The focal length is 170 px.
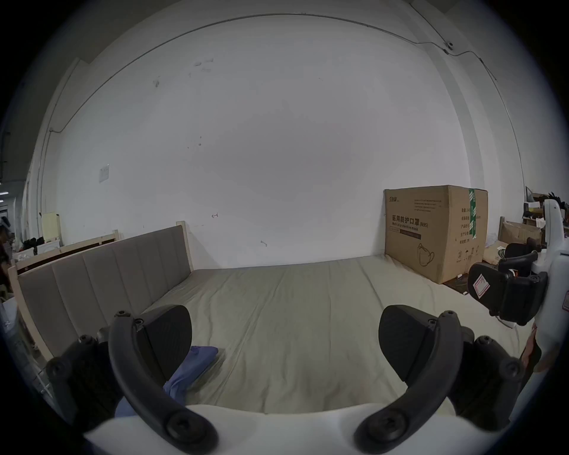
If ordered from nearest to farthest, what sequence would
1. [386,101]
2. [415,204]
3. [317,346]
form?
[317,346] < [415,204] < [386,101]

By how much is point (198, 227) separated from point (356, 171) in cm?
118.8

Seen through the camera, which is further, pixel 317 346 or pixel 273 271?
pixel 273 271

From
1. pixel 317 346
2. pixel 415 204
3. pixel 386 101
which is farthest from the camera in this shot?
pixel 386 101

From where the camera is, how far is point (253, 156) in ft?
3.456

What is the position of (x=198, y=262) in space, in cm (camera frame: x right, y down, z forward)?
(-65.4, 26.0, 115.5)

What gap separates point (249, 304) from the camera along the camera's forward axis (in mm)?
680

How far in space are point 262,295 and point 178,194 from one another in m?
0.945

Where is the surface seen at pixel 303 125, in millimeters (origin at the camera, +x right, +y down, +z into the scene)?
(130, -713, 1021)

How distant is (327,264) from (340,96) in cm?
125.0

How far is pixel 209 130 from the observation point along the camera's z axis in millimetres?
1015

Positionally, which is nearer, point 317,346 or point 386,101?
point 317,346

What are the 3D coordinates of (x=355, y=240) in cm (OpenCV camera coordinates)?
(50.6, 9.1, 114.5)

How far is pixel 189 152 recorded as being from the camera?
103.6cm

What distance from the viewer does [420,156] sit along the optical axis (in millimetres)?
1027

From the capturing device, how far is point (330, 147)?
41.28 inches

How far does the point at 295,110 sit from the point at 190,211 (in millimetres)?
1043

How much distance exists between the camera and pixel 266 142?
104.0 centimetres

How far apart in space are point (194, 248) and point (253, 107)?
1122 mm

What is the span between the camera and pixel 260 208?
110.6cm

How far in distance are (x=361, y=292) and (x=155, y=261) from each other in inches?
41.68

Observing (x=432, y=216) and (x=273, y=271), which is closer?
(x=432, y=216)

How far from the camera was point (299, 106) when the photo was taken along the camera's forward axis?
39.26 inches
